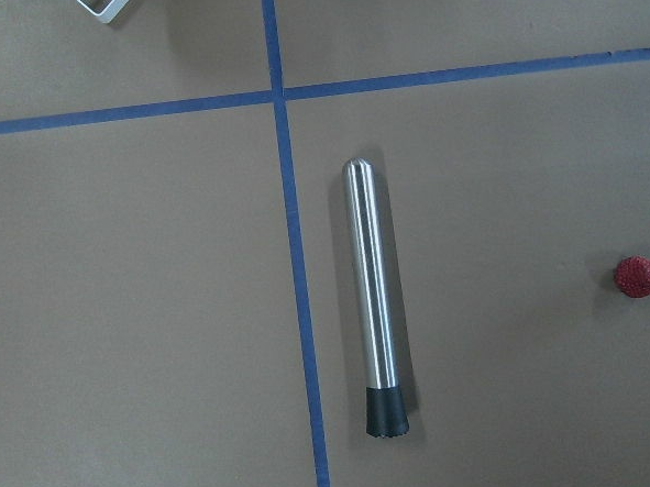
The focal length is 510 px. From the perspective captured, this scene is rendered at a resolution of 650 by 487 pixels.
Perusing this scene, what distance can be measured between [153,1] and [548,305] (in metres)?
0.39

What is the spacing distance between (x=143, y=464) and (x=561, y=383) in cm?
33.3

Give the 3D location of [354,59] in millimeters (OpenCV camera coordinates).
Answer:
(23, -145, 406)

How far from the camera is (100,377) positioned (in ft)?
1.30

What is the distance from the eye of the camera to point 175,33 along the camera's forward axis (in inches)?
15.95

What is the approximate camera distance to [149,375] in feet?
1.31

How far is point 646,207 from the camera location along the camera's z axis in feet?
1.33

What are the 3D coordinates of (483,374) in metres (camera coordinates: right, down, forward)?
(0.124, 0.103, 0.400)

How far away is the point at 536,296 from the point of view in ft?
1.32

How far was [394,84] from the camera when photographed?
0.41 meters

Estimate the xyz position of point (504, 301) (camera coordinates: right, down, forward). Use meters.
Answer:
(0.141, 0.046, 0.402)

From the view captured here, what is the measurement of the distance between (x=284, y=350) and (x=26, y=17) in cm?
33.4

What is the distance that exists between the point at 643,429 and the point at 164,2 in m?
0.51

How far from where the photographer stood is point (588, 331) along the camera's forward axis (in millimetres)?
402

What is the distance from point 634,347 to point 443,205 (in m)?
0.19

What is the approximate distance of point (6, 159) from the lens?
0.40 m

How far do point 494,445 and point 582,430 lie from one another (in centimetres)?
7.0

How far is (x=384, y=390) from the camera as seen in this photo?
1.232 ft
